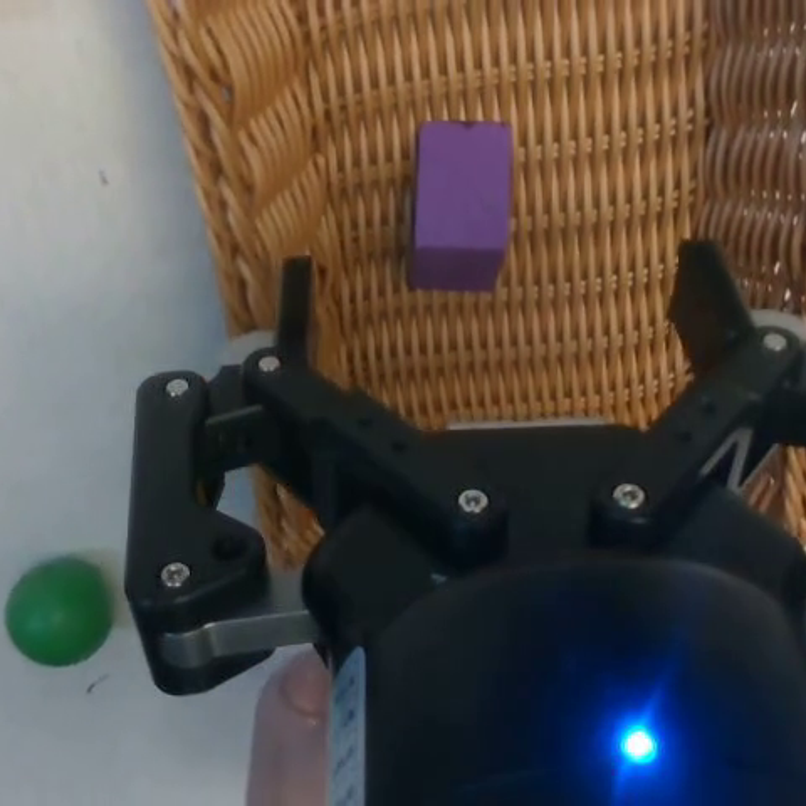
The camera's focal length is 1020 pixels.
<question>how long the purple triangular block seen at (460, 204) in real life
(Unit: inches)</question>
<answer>2.3 inches</answer>
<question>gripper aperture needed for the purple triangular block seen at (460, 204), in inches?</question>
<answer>1.2 inches</answer>
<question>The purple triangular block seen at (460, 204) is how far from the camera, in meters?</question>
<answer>0.322 meters</answer>
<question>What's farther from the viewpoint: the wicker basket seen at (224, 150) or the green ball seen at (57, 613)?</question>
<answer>the green ball</answer>
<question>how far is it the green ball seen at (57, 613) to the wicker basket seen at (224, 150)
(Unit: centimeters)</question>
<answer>21.8 centimeters</answer>
